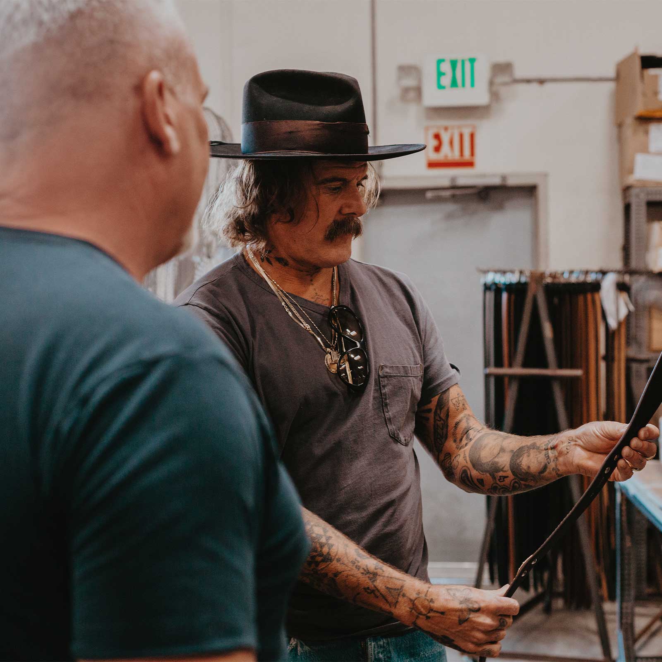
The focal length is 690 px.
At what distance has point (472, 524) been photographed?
393 centimetres

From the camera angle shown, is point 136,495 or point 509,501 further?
point 509,501

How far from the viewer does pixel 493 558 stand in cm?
315

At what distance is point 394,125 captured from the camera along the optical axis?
389 cm

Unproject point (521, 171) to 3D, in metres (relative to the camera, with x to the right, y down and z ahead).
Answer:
(1.06, -0.88, 3.85)

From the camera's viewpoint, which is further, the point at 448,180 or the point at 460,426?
the point at 448,180

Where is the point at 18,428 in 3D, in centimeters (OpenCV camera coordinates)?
(-19, 6, 42)

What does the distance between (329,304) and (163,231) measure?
792mm

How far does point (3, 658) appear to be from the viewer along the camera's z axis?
0.46 metres

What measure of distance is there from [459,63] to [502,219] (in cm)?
88

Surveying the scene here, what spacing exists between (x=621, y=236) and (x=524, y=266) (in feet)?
1.74

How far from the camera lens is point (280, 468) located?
0.52m

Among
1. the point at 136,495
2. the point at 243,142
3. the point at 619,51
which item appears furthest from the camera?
the point at 619,51

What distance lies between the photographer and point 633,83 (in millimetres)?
3412

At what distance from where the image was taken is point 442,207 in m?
3.96

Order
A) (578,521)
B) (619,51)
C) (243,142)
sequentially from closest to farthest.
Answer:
(243,142) < (578,521) < (619,51)

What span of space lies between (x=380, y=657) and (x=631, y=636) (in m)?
1.73

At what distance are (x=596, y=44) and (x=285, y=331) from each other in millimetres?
3351

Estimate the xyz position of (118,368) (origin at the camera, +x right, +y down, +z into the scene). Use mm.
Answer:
(-128, 23, 418)

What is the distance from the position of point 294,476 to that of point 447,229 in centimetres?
297

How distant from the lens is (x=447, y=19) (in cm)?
381

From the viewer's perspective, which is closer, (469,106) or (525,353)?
(525,353)

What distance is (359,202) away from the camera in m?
1.35
